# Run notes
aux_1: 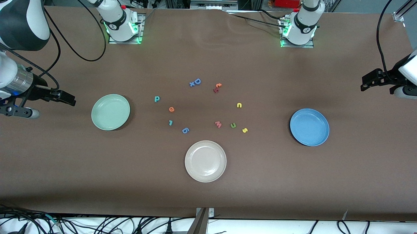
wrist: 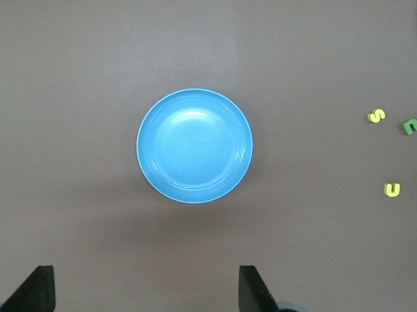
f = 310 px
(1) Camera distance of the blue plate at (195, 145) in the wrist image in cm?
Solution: 55.0 centimetres
